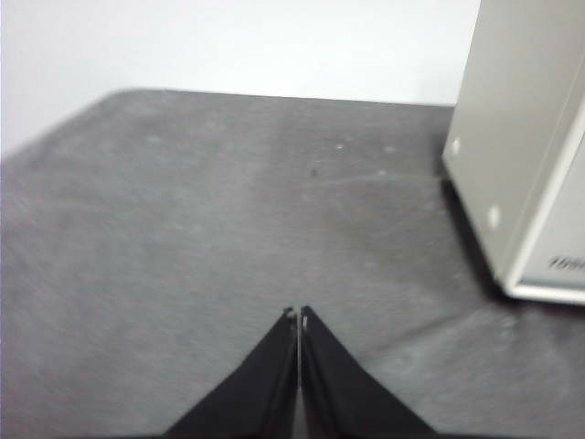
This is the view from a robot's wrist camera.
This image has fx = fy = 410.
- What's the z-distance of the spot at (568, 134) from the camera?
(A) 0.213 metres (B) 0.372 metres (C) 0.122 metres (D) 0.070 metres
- (A)
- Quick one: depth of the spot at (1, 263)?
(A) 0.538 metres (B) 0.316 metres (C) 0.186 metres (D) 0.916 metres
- (B)
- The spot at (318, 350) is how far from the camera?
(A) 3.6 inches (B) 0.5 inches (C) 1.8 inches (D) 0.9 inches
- (A)
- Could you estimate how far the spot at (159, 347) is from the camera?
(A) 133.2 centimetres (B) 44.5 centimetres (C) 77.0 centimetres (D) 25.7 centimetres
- (D)
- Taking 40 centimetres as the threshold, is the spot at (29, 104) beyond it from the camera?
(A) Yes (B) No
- (A)
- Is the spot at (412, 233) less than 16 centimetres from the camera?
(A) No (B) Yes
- (A)
